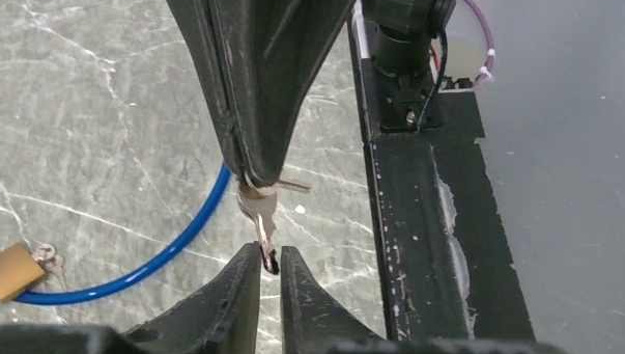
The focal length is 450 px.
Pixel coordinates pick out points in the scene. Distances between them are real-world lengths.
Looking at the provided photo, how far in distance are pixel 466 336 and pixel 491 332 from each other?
0.86 inches

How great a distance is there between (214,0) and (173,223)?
1.257ft

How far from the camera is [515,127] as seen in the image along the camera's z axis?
51.1 centimetres

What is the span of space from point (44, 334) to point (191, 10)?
107 millimetres

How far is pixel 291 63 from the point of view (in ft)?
0.47

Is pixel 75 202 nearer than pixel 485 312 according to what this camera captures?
No

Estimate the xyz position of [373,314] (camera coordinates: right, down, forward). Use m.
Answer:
(0.056, 0.127, 0.410)

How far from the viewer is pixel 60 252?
45.6 cm

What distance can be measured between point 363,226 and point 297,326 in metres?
0.38

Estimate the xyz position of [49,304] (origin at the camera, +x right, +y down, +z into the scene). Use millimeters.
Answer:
(-261, 126, 421)

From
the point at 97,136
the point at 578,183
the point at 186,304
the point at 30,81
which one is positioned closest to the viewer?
the point at 186,304

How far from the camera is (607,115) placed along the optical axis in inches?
20.23

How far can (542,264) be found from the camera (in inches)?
16.77

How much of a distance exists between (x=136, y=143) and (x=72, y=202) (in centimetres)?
9.9

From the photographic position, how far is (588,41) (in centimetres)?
57.5

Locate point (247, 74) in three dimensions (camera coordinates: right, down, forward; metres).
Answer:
(-0.018, -0.028, 0.124)

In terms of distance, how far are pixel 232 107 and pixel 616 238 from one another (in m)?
0.45

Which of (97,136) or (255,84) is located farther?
(97,136)

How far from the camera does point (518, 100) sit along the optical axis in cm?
53.1

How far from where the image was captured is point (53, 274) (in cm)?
44.3

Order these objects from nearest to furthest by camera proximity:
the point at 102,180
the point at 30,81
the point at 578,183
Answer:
the point at 578,183
the point at 102,180
the point at 30,81

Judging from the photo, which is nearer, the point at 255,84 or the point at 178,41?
the point at 255,84

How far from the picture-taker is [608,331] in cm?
39.1
